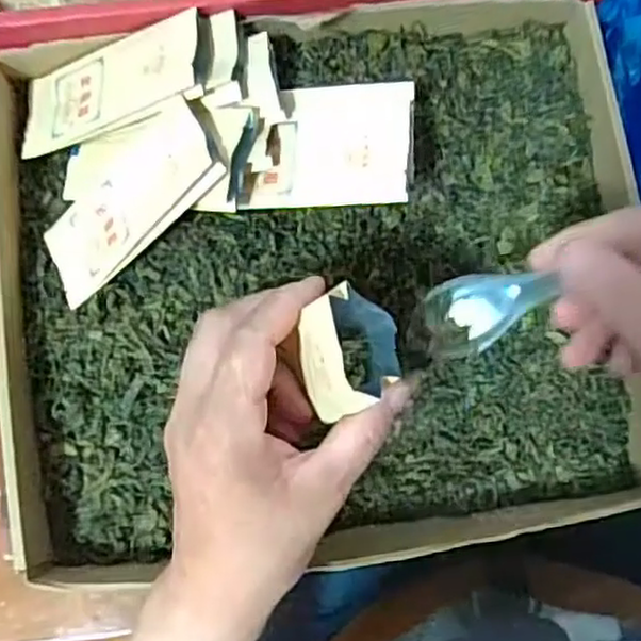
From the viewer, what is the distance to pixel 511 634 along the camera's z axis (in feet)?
1.133

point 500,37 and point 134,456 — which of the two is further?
point 500,37

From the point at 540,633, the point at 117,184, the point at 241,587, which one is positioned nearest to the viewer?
the point at 241,587

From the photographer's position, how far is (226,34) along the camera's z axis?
38.7 centimetres

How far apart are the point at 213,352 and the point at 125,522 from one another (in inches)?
4.86

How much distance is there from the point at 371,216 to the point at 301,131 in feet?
0.202

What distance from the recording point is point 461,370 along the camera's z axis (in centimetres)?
43.6

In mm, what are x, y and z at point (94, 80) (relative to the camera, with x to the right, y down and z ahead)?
(-119, -126, 398)

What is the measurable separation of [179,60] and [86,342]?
0.146 m

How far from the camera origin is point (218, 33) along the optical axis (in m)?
0.388

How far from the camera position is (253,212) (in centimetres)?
38.0

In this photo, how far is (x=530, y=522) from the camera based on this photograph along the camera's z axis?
1.217ft

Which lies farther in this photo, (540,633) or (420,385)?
(420,385)

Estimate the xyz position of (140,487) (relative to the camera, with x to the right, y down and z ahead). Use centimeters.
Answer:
(-9.0, 8.3, 37.5)

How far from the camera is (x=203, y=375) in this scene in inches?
12.17

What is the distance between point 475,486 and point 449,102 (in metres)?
0.211

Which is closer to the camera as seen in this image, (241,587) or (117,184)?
(241,587)

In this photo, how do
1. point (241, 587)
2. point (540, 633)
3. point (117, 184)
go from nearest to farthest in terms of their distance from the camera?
point (241, 587) → point (540, 633) → point (117, 184)

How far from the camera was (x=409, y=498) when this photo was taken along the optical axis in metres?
0.407

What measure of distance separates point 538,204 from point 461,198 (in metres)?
0.042

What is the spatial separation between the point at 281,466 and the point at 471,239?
7.47 inches

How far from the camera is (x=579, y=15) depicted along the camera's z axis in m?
0.414

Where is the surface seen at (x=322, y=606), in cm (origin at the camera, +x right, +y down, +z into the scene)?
(0.1, 17.7, 46.3)
